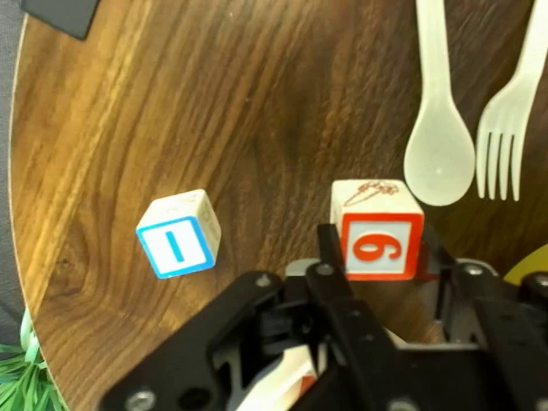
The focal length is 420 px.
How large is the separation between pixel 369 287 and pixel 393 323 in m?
0.03

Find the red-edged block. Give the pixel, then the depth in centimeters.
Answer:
[376,229], 15.1 centimeters

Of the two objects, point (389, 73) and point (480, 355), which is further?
point (389, 73)

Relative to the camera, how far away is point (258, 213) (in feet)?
0.74

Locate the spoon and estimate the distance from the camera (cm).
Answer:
[439,153], 20.8 cm

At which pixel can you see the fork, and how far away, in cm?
[505, 125], 20.7 cm

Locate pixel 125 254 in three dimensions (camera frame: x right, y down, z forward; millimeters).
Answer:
(-81, 27, 234)

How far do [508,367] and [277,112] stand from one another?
156 millimetres

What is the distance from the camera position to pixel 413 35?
19.3cm

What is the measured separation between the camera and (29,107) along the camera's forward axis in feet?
0.66

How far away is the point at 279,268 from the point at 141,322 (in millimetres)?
89

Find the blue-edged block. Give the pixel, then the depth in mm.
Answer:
(176, 248), 199 mm

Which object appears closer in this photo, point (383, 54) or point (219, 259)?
point (383, 54)

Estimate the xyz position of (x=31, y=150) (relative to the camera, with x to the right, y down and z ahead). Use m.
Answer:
(-0.118, -0.027, 0.210)

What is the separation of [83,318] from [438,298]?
0.20 m

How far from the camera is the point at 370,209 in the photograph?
0.493ft

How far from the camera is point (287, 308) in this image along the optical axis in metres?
0.12

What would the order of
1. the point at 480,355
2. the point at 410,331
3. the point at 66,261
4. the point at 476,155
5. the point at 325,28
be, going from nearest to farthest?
1. the point at 480,355
2. the point at 325,28
3. the point at 476,155
4. the point at 66,261
5. the point at 410,331

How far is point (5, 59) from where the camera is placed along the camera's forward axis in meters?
0.80

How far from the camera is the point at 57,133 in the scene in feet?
0.68

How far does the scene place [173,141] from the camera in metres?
0.21
